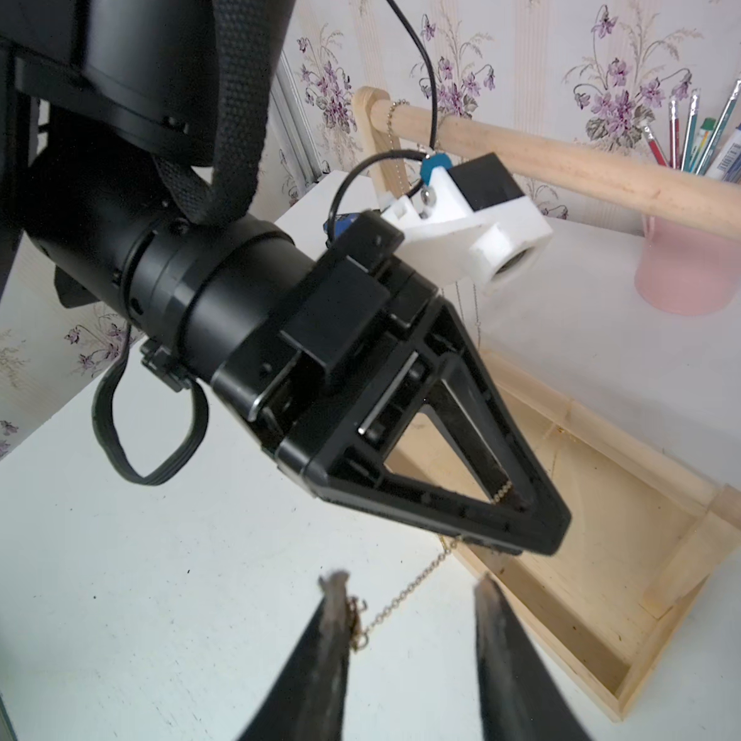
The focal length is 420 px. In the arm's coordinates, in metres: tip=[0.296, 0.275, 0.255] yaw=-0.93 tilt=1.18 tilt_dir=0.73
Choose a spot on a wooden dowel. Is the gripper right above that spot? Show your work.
Wooden dowel: at (729, 210)
Where the gripper would land: (484, 699)
Gap right in the picture ≈ 0.119 m
Gap up in the picture ≈ 0.118 m
Picture right, in the arm's axes = (cos(yaw), sin(yaw)) = (cos(-0.93), sin(-0.93)) = (0.598, -0.802)
Picture up, in the arm's axes = (-sin(yaw), cos(yaw)) = (0.802, 0.598)
Move = gap right · picture right + gap up · picture up = 0.119 · (0.598, -0.802) + 0.118 · (0.802, 0.598) = (0.166, -0.025) m
Target = tip + move = (0.296, 0.275) + (0.166, -0.025) = (0.462, 0.250) m
Length of the move = √(0.166² + (-0.025)²) = 0.168 m
Lined up (within 0.02 m)? 0.168 ≥ 0.02, so no
